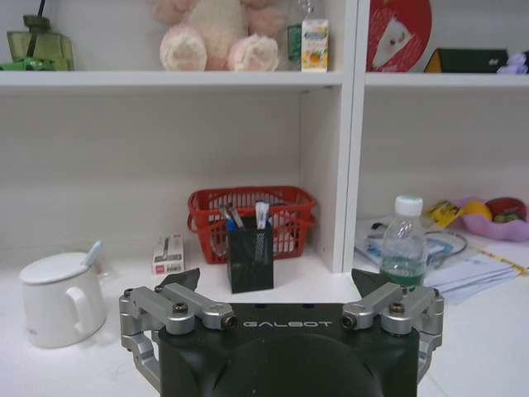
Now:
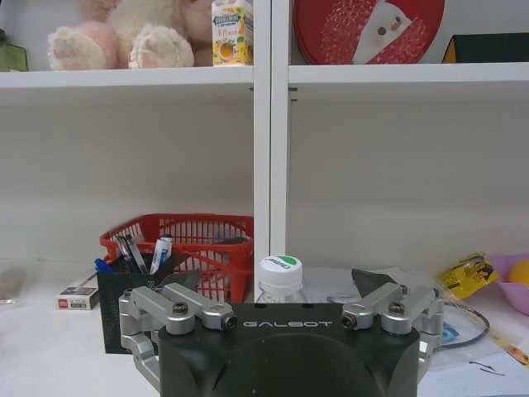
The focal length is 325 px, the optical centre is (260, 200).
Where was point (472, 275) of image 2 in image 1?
[446, 213]
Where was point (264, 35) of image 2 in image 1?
[350, 51]
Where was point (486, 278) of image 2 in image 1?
[455, 213]
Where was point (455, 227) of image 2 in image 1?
[427, 183]
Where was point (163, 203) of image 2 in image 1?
[209, 179]
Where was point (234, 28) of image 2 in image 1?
[321, 42]
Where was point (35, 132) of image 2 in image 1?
[81, 120]
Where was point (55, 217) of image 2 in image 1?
[103, 201]
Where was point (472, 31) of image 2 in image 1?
[440, 42]
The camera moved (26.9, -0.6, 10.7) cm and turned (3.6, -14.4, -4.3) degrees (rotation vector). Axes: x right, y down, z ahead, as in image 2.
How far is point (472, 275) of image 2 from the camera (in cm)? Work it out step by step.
In image 1: (446, 213)
Lens distortion: small
Without the rotation = (446, 213) rotated by (-3.6, 14.4, 4.3) degrees = (575, 259)
Shift in x = 575 - 472 = 103 px
Pixels from centre = 575 - 260 = 315 px
Depth = (focal length * move right - pixels from centre * move ahead) / shift = (325 * 26.9 - 315 * 10.7) / 103 = (8742.5 - 3370.5) / 103 = 5372 / 103 = 52.2 cm
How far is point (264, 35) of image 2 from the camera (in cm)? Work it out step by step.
In image 1: (350, 51)
Lens distortion: small
Without the rotation = (350, 51) rotated by (-3.6, 14.4, 4.3) degrees = (454, 71)
Shift in x = 454 - 264 = 190 px
Pixels from centre = 454 - 260 = 194 px
Depth = (focal length * move right - pixels from centre * move ahead) / shift = (325 * 26.9 - 194 * 10.7) / 190 = (8742.5 - 2075.8) / 190 = 6666.7 / 190 = 35.1 cm
